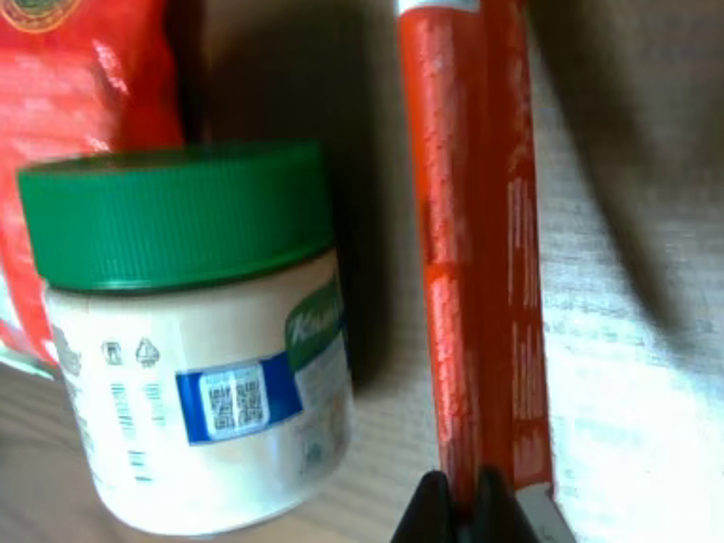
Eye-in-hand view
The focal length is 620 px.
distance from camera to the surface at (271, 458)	139 mm
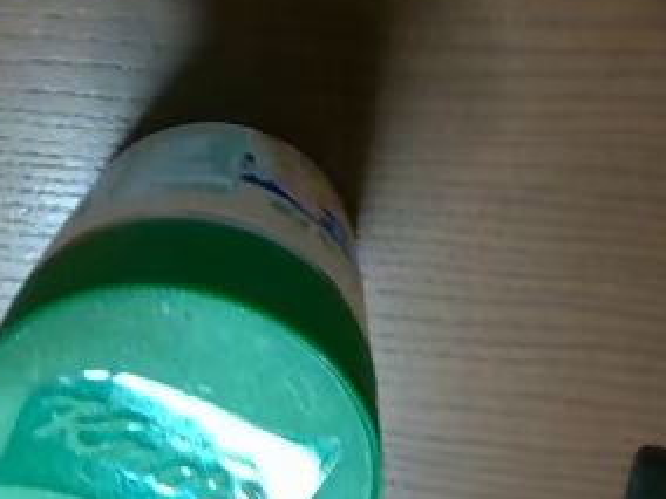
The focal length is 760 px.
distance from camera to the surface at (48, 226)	185 mm
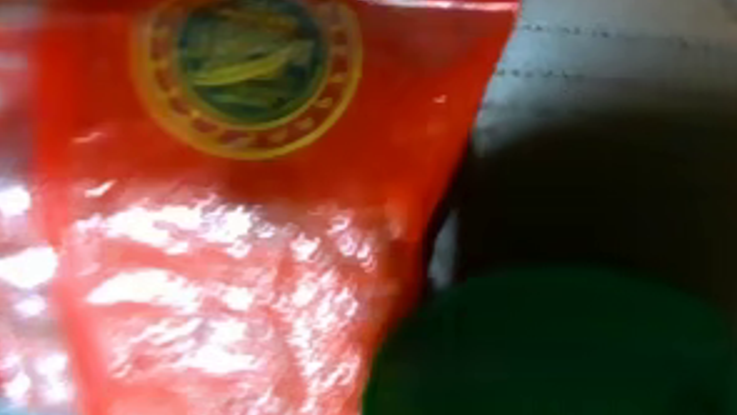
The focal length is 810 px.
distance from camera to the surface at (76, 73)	116 mm
